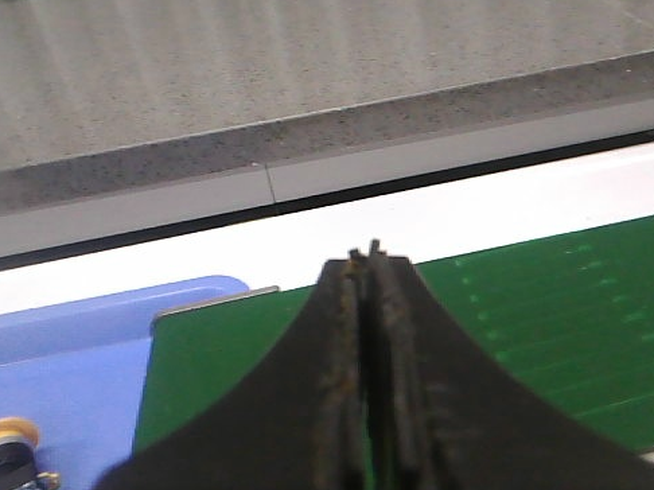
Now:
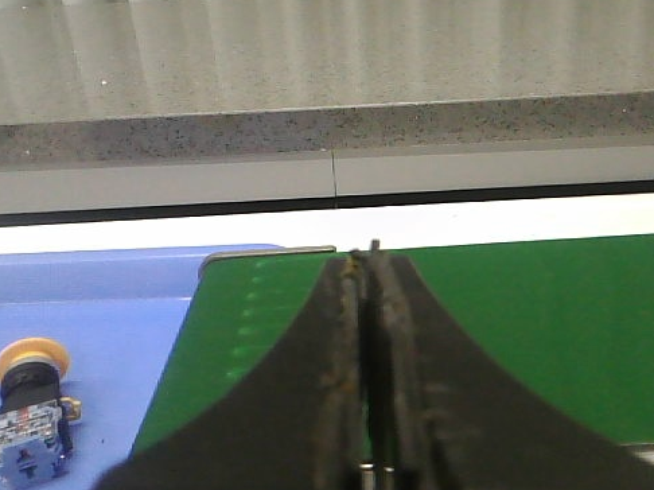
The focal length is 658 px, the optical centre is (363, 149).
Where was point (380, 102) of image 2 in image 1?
[303, 112]
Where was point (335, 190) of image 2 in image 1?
[273, 197]
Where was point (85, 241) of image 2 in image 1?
[30, 288]
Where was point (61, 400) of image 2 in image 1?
[38, 477]
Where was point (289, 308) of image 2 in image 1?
[243, 365]
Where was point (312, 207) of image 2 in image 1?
[253, 216]
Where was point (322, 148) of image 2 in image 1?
[253, 163]
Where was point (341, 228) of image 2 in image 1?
[283, 237]
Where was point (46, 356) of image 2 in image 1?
[17, 434]
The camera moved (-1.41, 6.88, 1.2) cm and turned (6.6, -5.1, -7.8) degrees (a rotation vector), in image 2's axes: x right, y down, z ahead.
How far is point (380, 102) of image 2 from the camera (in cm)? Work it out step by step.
Same point in image 1: (303, 112)
Lens distortion: small
With the camera's turn undone = (303, 112) rotated by (-6.6, 5.1, 7.8) degrees = (362, 184)
Shift in y = 184 - 102 = 82 px
Pixels from centre = 184 - 149 = 35 px
Depth = (focal length · move down - pixels from centre · move ahead) / shift = (658 · 6.88 - 35 · 1.2) / 82 = (4527.04 - 42) / 82 = 4485.04 / 82 = 54.7 cm
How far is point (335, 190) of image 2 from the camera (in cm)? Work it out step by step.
Same point in image 1: (273, 197)
Lens distortion: small
With the camera's turn undone = (273, 197) rotated by (-6.6, 5.1, 7.8) degrees = (320, 264)
Shift in y = 264 - 190 = 74 px
Pixels from centre = 264 - 149 = 115 px
Depth = (focal length · move down - pixels from centre · move ahead) / shift = (658 · 6.88 - 115 · 1.2) / 74 = (4527.04 - 138) / 74 = 4389.04 / 74 = 59.3 cm
